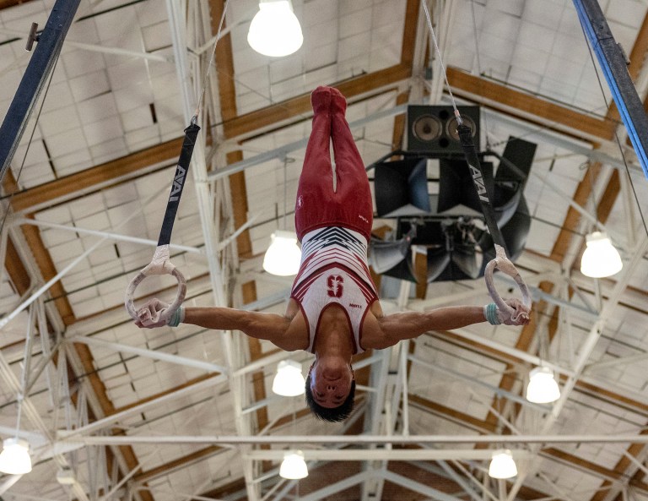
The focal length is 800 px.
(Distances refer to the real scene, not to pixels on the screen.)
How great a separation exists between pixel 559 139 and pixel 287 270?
322cm

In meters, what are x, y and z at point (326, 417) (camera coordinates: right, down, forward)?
(0.01, 0.81, 3.88)

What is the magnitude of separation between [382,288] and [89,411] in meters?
4.63

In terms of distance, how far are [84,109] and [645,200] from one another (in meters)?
6.07

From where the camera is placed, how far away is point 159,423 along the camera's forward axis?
12.6 metres

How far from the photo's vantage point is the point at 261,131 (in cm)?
903

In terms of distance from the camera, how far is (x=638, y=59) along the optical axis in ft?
26.0

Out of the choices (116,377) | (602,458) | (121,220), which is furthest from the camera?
(602,458)

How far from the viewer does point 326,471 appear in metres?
16.5

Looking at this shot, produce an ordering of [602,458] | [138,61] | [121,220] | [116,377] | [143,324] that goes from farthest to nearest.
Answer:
[602,458] → [116,377] → [121,220] → [138,61] → [143,324]

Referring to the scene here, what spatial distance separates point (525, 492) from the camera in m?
16.1

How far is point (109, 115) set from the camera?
7766mm

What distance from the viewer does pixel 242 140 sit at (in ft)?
29.6

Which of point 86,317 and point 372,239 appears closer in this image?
point 372,239

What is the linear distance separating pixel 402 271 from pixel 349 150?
382cm

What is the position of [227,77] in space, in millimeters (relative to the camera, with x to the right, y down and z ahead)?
(-998, -1786, 8266)

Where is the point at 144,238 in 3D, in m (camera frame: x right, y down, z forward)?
(-2.07, -0.14, 9.23)

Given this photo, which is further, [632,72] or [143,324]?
[632,72]

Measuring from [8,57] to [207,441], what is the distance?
4.95 metres

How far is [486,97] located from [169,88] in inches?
138

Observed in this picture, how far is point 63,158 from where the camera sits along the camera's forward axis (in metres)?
7.93

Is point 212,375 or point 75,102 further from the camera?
point 212,375

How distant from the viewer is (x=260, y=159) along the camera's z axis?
828 centimetres
